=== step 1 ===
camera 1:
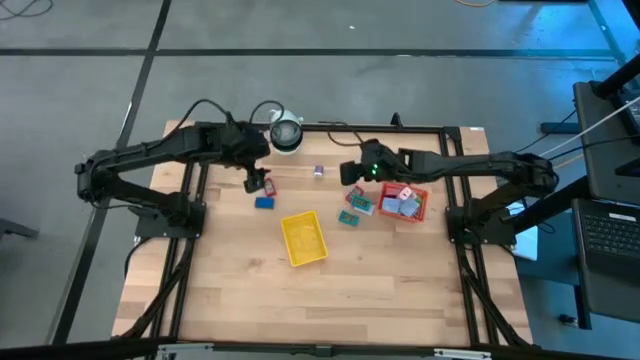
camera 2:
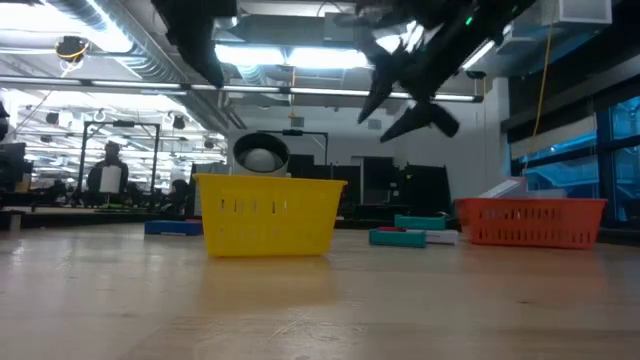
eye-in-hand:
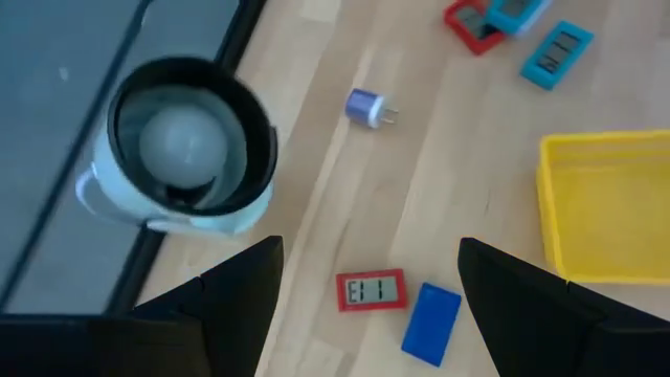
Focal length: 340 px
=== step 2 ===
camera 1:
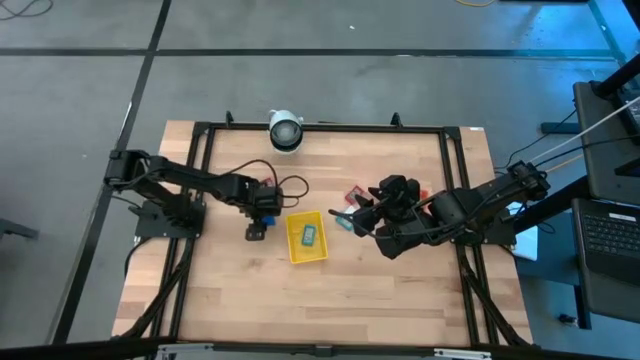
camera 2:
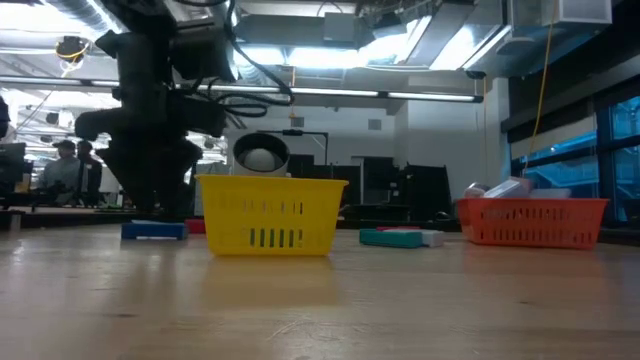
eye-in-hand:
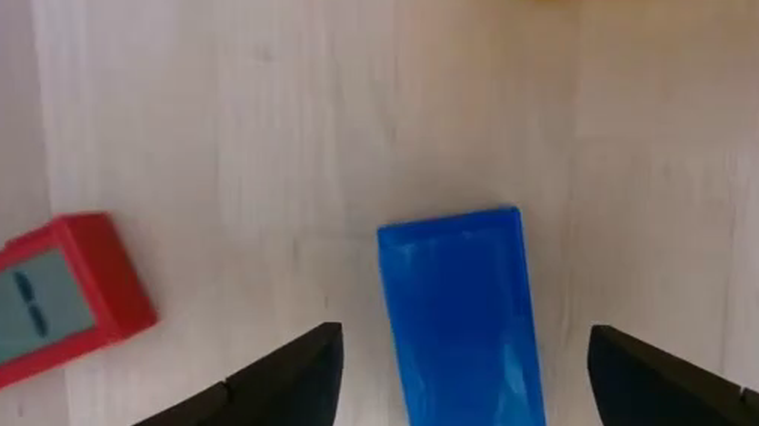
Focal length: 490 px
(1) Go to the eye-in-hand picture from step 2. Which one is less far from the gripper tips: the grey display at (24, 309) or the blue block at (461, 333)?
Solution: blue block
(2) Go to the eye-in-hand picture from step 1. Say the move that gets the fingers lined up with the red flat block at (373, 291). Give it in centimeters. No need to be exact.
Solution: right by 2, down by 14
